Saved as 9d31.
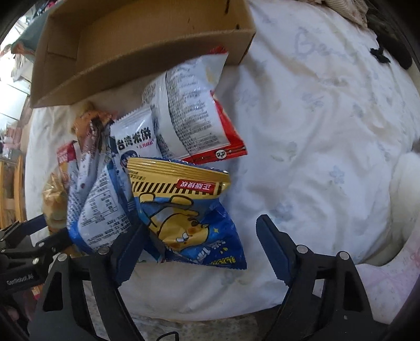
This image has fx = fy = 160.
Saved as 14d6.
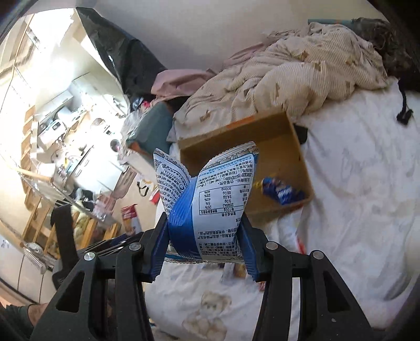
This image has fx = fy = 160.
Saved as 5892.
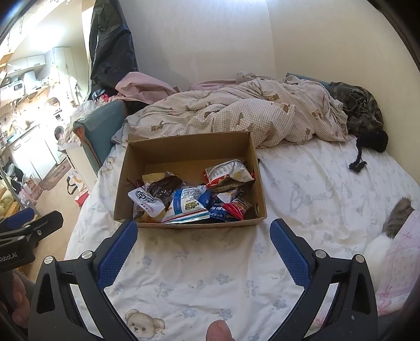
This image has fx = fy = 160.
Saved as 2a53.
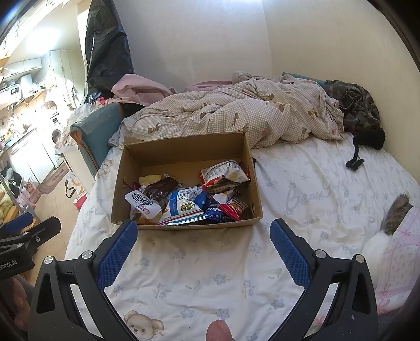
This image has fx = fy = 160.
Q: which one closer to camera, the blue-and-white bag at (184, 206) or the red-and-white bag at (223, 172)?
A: the blue-and-white bag
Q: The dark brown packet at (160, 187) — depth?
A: 33.5 cm
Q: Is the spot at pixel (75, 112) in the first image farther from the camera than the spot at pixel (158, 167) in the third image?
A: no
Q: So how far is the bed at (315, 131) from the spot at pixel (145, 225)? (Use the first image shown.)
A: 17.5 cm
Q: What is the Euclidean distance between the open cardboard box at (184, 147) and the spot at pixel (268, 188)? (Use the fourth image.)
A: 22.9 cm
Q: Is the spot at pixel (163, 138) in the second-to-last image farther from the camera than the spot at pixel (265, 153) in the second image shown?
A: no
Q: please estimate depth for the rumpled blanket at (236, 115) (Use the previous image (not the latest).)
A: 53.3 cm
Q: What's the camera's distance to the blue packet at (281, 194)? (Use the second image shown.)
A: 29.8 cm
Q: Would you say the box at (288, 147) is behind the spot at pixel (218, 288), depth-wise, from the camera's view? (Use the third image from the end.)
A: yes
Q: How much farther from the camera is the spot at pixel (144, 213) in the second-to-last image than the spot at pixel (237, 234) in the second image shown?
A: 21.5 cm
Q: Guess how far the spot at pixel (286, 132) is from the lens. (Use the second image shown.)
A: 35.3 cm
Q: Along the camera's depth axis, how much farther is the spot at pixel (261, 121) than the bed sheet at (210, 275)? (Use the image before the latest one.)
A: 23.2 cm
